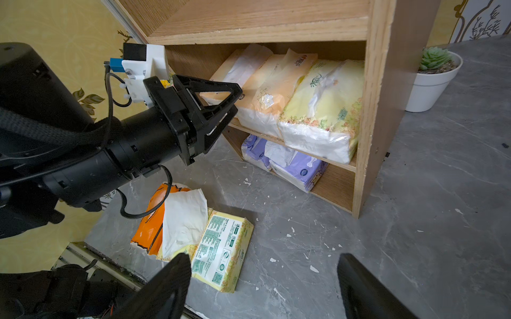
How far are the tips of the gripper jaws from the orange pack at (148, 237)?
40.2 centimeters in a straight line.
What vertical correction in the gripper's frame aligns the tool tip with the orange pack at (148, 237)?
Move the gripper 22.9 centimeters down.
